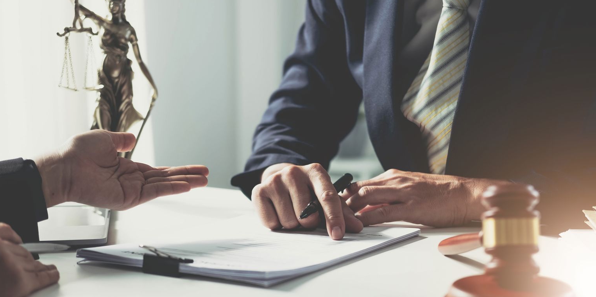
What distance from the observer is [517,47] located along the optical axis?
109 centimetres

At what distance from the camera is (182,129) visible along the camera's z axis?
2.71 m

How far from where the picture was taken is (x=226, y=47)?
119 inches

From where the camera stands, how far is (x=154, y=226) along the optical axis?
1026 mm

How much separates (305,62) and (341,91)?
13cm

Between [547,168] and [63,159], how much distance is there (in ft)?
3.16

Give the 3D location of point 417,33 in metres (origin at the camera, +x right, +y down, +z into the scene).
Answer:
(0.29, -0.28, 1.33)

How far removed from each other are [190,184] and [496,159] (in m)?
0.64

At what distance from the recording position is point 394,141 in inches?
52.1

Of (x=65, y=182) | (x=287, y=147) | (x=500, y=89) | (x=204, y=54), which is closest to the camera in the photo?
(x=65, y=182)

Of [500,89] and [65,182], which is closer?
[65,182]

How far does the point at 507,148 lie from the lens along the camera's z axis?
117 cm

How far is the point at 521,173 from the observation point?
116 centimetres

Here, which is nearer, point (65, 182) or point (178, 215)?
point (65, 182)

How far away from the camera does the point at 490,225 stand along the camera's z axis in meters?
0.46

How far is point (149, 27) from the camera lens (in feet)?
8.08

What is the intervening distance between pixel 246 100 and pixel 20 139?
1398 millimetres

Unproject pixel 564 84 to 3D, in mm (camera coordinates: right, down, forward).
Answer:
(564, -135, 1134)

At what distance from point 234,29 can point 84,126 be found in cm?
123

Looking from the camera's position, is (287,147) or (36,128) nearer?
(287,147)

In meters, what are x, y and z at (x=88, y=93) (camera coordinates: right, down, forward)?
(-0.78, -0.20, 2.09)

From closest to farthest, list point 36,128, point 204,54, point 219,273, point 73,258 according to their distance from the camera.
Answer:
point 219,273 < point 73,258 < point 36,128 < point 204,54

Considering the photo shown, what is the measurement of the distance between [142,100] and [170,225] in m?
1.33
